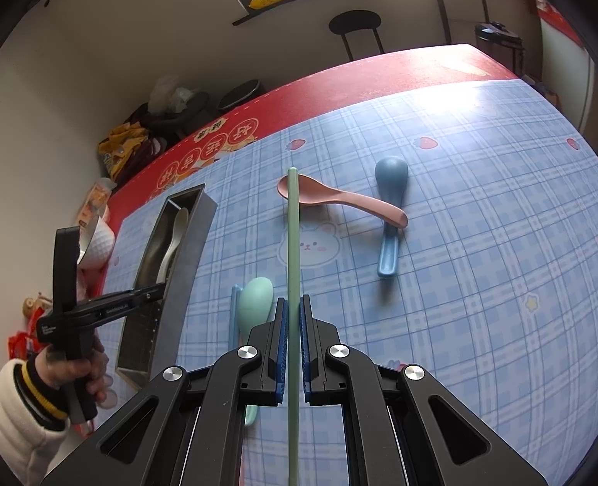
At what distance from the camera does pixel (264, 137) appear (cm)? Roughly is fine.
38 cm
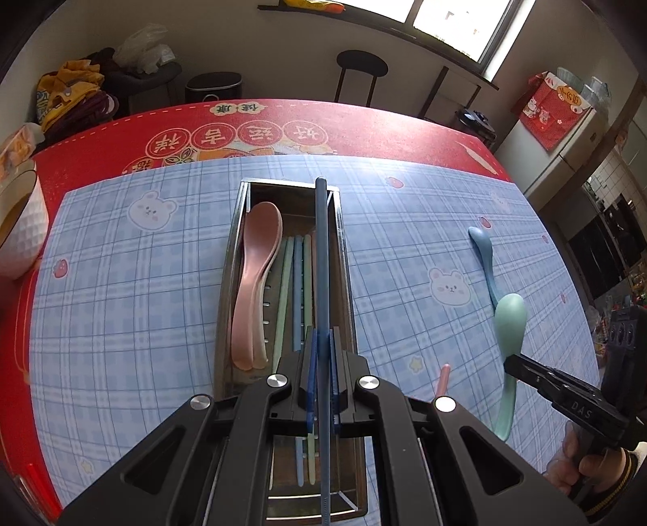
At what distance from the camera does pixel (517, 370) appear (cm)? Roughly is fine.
15 cm
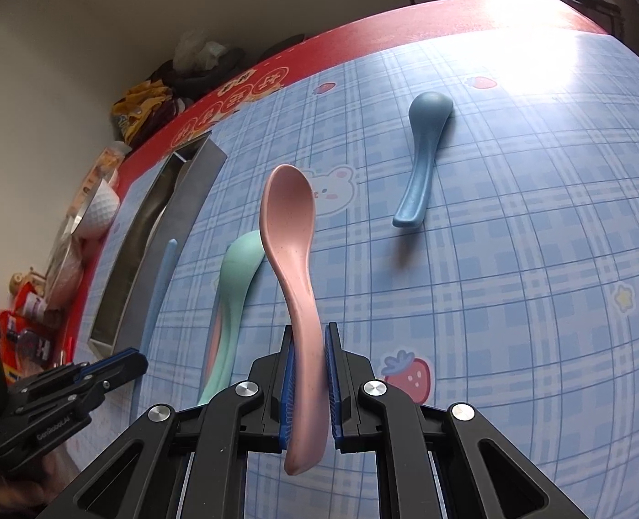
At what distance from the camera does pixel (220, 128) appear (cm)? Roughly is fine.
39 cm
